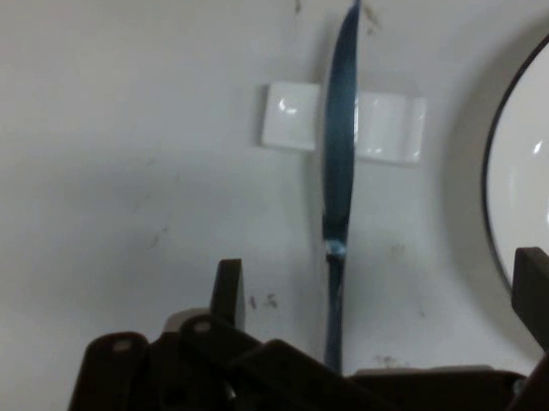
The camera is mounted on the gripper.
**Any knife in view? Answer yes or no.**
Yes

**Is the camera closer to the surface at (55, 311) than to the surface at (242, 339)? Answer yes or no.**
No

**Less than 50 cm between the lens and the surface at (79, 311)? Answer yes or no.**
Yes

